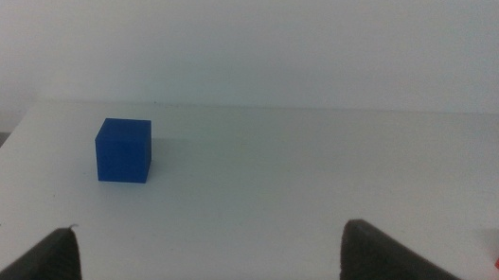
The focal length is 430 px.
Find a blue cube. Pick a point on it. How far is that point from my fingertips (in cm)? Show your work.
Where the fingertips would meet: at (214, 250), depth ≈ 11.9 cm
Blue cube: at (123, 140), depth ≈ 43.2 cm
Forward = object depth - fingertip depth = 43.2 - 11.9 = 31.3 cm
Right of the fingertips ≈ -8.1 cm
Down from the fingertips ≈ -3.6 cm
Distance = √(forward² + right² + down²) = √(31.3² + (-8.1)² + (-3.6)²) = 32.5 cm
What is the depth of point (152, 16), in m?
0.578
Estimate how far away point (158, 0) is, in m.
0.567
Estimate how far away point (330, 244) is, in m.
0.384
